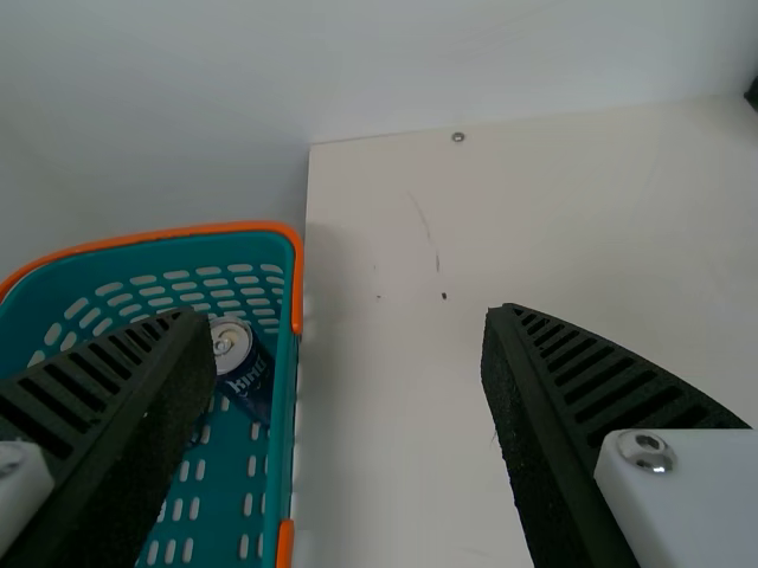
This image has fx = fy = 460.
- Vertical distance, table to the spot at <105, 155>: 20mm
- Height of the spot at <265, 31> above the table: 133mm
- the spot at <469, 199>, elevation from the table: 0mm
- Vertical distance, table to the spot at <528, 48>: 82mm
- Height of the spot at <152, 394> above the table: 276mm
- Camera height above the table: 355mm
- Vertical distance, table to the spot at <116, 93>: 93mm
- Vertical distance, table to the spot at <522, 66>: 64mm
